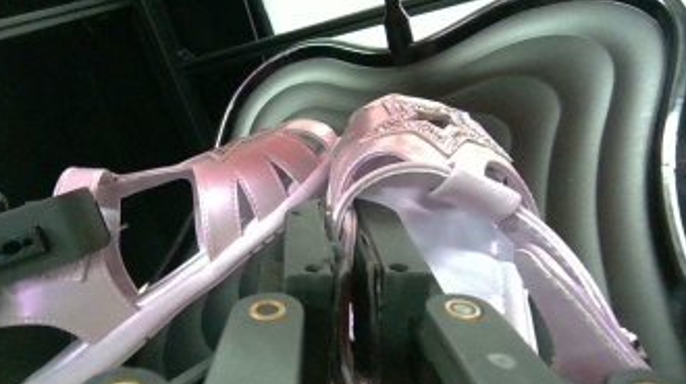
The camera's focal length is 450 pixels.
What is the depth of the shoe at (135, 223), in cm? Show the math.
Actual size: about 6.6 cm
Edge pixels: (92, 171), (196, 295)
Size in pixels = sqrt((196 - 92)^2 + (295 - 171)^2) = 162 px
Depth = focal length * actual size / size in pixels = 450 * 6.6 / 162 = 18.3 cm
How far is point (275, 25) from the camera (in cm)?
127.7
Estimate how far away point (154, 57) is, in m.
1.309
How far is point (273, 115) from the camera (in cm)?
33.2
